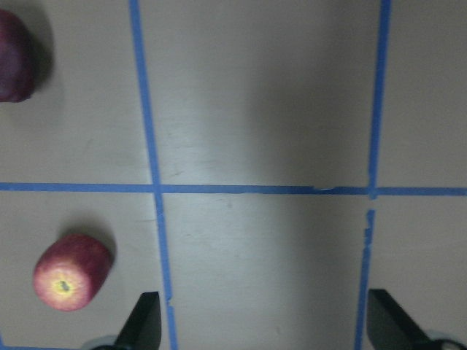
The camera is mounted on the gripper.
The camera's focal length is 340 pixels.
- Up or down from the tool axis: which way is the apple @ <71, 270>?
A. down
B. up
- A
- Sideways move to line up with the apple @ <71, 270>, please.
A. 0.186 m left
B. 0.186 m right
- A
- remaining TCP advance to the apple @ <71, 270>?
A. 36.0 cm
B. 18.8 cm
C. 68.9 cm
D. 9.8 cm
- B
